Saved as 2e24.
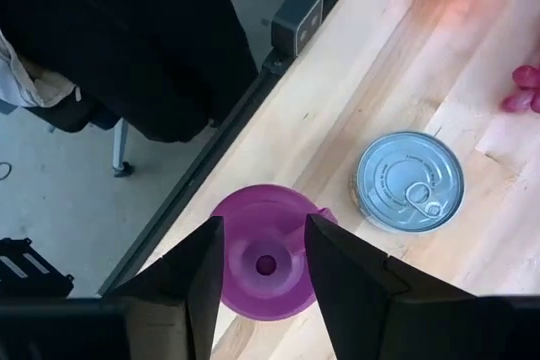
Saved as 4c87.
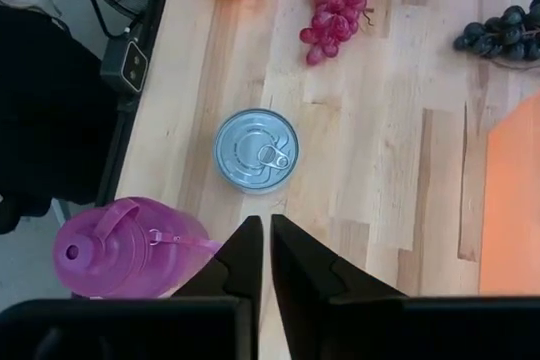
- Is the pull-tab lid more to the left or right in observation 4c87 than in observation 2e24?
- Left.
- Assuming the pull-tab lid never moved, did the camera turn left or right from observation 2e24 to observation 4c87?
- Right.
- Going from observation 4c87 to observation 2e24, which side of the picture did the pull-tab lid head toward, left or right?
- Right.
